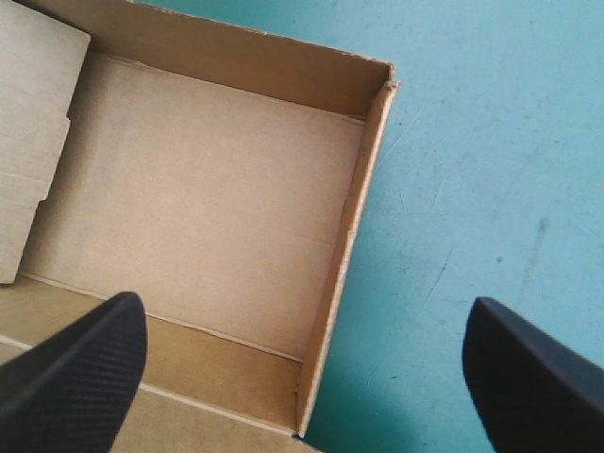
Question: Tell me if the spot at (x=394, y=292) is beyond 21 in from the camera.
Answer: nope

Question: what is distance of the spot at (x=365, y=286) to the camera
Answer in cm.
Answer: 32.5

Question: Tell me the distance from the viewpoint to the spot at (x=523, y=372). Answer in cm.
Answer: 9.4

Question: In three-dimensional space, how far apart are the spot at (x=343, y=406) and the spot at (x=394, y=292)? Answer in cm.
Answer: 8.5

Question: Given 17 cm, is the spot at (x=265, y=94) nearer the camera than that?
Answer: nope

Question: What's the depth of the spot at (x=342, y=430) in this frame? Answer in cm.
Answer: 31.7

